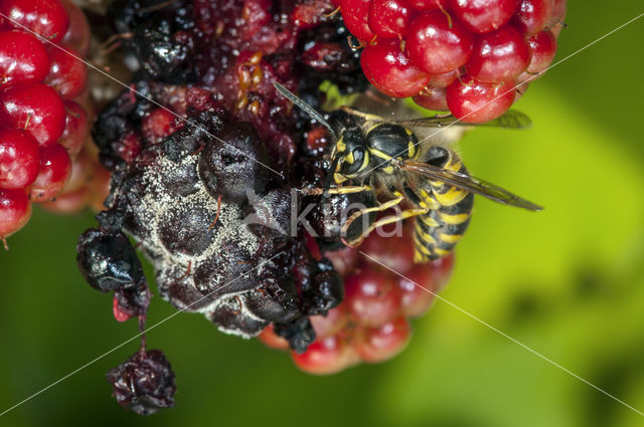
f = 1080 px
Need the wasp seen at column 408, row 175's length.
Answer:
0.6 inches
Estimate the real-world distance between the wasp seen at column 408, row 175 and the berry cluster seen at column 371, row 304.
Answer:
0.3 inches
